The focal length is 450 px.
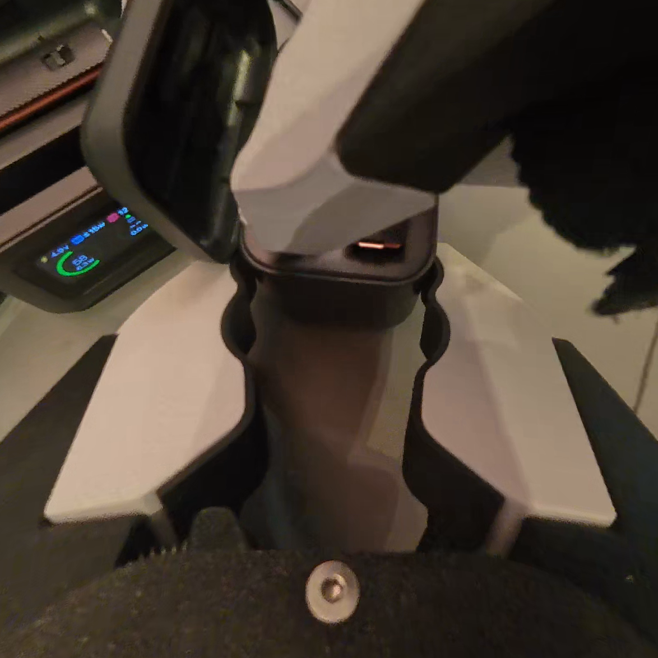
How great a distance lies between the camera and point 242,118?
0.12m

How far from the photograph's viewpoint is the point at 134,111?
70mm

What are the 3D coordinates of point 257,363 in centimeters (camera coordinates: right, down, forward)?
(-2.3, 1.0, 15.0)

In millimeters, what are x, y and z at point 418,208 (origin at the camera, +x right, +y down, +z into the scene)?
(11, -15, 54)

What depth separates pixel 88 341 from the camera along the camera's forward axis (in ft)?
0.49

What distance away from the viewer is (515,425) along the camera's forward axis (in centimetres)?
7.5

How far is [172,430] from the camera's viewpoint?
7.4 centimetres

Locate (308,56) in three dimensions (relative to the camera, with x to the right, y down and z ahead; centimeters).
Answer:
(-0.2, -3.0, 4.7)

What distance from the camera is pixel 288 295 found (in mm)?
120

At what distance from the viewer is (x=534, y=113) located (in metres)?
0.04

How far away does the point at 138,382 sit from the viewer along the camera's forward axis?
0.08 m

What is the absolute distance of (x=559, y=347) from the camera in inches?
3.53
